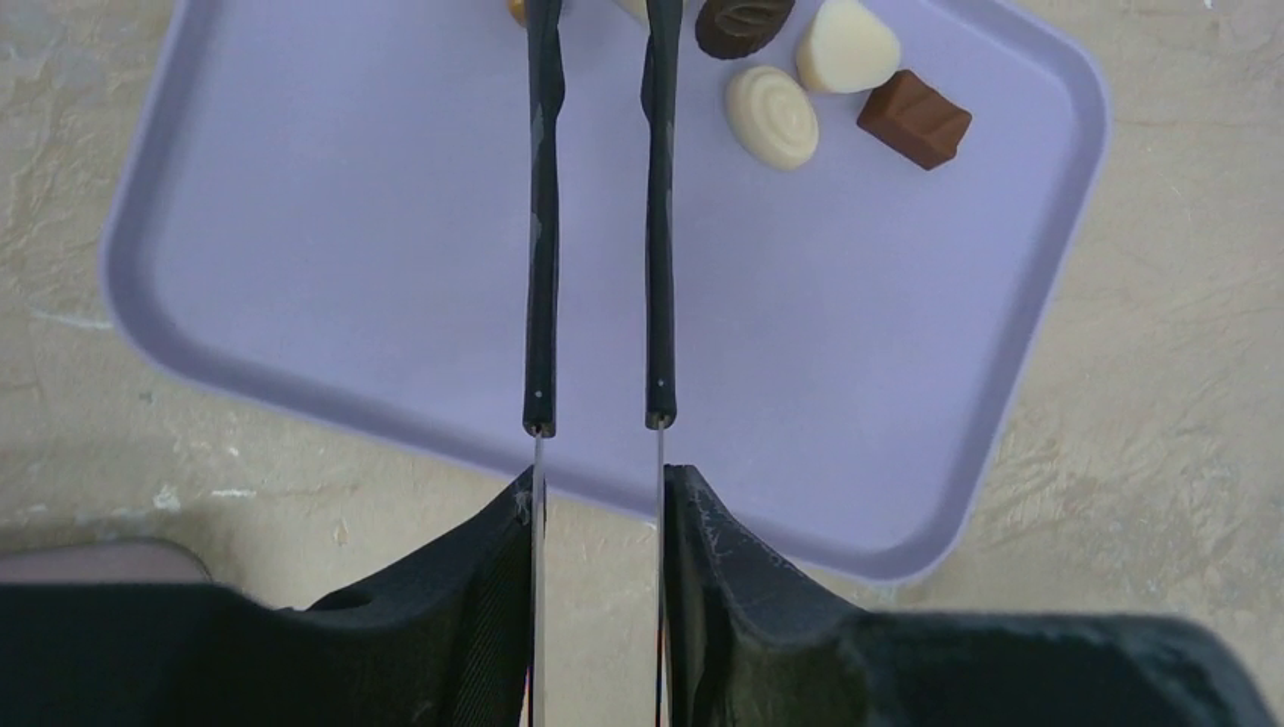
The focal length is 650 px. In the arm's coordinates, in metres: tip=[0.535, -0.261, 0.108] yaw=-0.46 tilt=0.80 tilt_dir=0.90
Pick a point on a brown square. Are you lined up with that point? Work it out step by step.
Brown square: at (913, 120)
Where the gripper would land if lowered straight down: (578, 427)
Gap right in the picture ≈ 0.116 m
Gap up in the picture ≈ 0.110 m
Picture right, in the arm's axes = (cos(yaw), sin(yaw)) = (cos(-0.46), sin(-0.46)) = (0.896, -0.444)
Picture up, in the arm's axes = (-sin(yaw), cos(yaw)) = (0.444, 0.896)
Move = gap right * picture right + gap up * picture up = 0.116 * (0.896, -0.444) + 0.110 * (0.444, 0.896) = (0.153, 0.047) m
New position = tip + move = (0.535, -0.261) + (0.153, 0.047) = (0.688, -0.214) m
Distance to move = sqrt(0.153^2 + 0.047^2) = 0.160 m
Lined up (within 0.02 m)? 0.160 >= 0.02, so no
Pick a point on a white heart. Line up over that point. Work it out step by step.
White heart: at (847, 46)
Where the gripper would land if lowered straight down: (578, 427)
Gap right in the picture ≈ 0.087 m
Gap up in the picture ≈ 0.130 m
Picture right, in the arm's axes = (cos(yaw), sin(yaw)) = (cos(-0.46), sin(-0.46)) = (0.896, -0.444)
Picture up, in the arm's axes = (-sin(yaw), cos(yaw)) = (0.444, 0.896)
Move = gap right * picture right + gap up * picture up = 0.087 * (0.896, -0.444) + 0.130 * (0.444, 0.896) = (0.136, 0.078) m
New position = tip + move = (0.535, -0.261) + (0.136, 0.078) = (0.671, -0.183) m
Distance to move = sqrt(0.136^2 + 0.078^2) = 0.157 m
Lined up already (within 0.02 m)? 0.157 >= 0.02, so no
